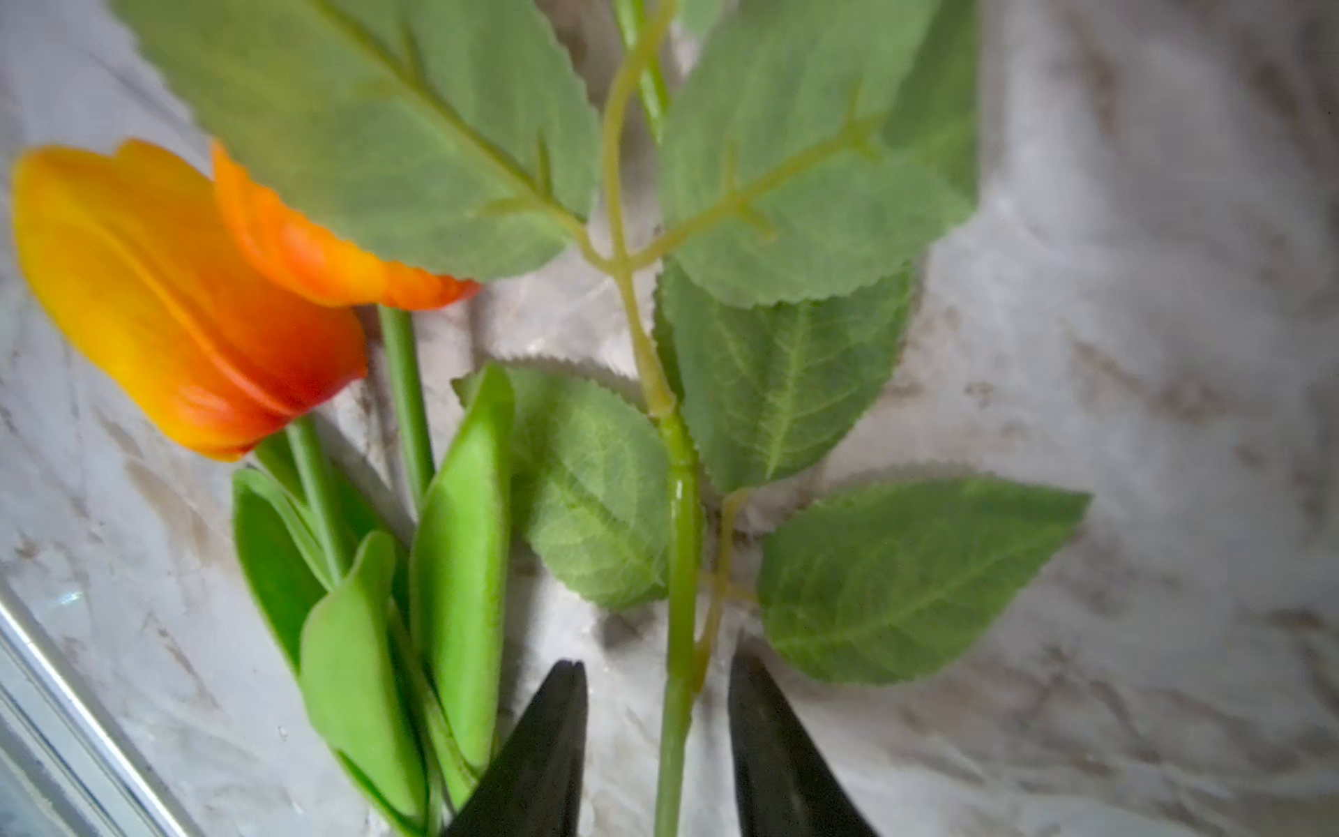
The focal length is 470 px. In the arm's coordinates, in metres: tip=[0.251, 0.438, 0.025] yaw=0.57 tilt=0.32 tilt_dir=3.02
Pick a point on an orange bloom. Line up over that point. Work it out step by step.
Orange bloom: pixel (225, 356)
Going straight down, the gripper lands at: (662, 684)
Error right in the picture ~ -0.062 m
Error up in the picture ~ 0.062 m
Picture right, in the arm's axes = (cos(yaw), sin(yaw)) = (cos(0.57), sin(0.57)) = (0.842, 0.540)
Picture up, in the arm's axes = (-sin(yaw), cos(yaw)) = (-0.540, 0.842)
Move = error right * picture right + error up * picture up = -0.062 * (0.842, 0.540) + 0.062 * (-0.540, 0.842) = (-0.086, 0.019) m
Goal = tip + move = (0.251, 0.438) + (-0.086, 0.019) = (0.165, 0.457) m
Length of the move = sqrt((-0.086)**2 + 0.019**2) = 0.088 m
Lined up to begin with (within 0.02 m)? 0.088 >= 0.02, so no
